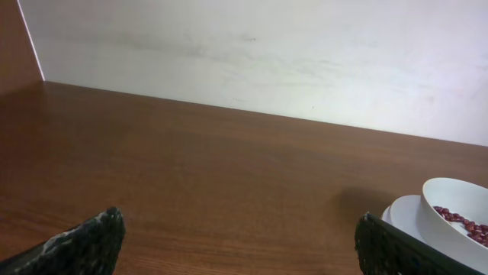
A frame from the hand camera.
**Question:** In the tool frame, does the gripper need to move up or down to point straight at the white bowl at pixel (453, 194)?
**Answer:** down

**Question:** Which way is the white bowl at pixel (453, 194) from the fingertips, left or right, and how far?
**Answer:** 26.1 cm to the right

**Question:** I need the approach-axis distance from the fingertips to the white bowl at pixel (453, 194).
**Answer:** ~17.4 cm

